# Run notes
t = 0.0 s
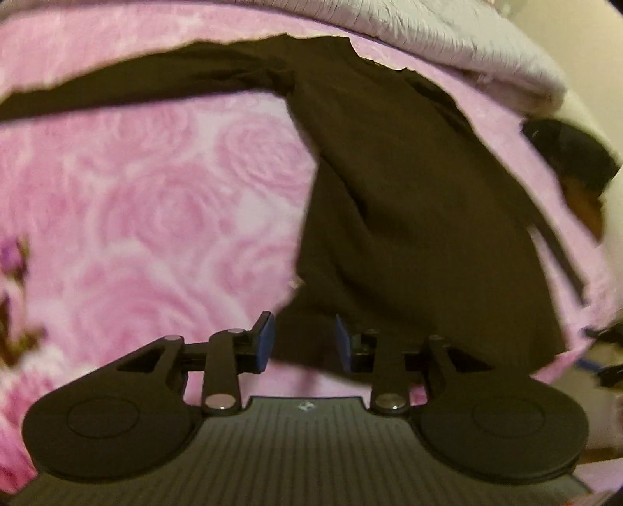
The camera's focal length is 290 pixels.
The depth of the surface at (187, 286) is 20 centimetres.
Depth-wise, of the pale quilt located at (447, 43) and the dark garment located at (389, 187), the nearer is the dark garment.
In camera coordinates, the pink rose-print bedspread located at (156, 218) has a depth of 21 centimetres.
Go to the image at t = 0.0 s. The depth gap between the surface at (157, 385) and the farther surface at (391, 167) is 24 centimetres.
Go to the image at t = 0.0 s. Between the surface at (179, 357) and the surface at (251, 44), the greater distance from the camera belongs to the surface at (251, 44).
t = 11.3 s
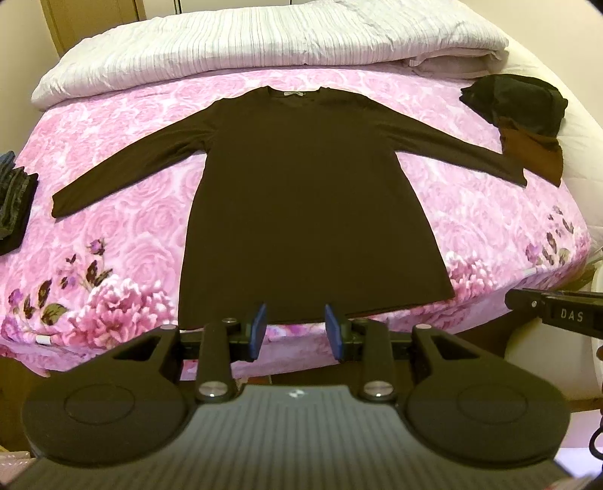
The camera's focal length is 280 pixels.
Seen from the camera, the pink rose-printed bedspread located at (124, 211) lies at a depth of 52 centimetres.
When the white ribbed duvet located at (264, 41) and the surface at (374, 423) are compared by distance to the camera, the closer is the surface at (374, 423).
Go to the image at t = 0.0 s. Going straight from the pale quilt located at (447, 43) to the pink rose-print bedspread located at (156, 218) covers 78 centimetres.
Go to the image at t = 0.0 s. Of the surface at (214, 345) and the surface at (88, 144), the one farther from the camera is the surface at (88, 144).
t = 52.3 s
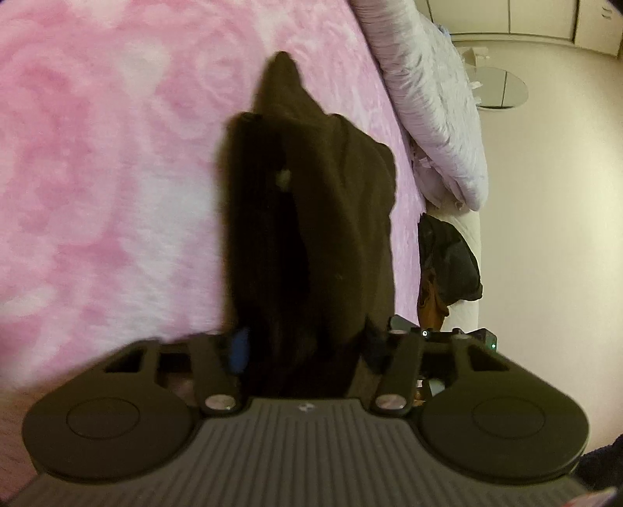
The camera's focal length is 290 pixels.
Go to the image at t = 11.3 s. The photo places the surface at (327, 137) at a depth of 64 centimetres.
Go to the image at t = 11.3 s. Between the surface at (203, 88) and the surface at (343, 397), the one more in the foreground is the surface at (343, 397).
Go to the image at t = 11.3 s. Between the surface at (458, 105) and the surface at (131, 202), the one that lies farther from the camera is the surface at (458, 105).
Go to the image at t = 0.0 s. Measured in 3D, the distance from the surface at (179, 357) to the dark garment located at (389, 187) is 26 centimetres.
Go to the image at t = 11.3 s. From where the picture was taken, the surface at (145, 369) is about 6 centimetres away.
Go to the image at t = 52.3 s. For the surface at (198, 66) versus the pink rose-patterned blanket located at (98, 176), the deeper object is the surface at (198, 66).
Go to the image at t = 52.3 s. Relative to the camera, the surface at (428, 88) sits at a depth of 54 centimetres.
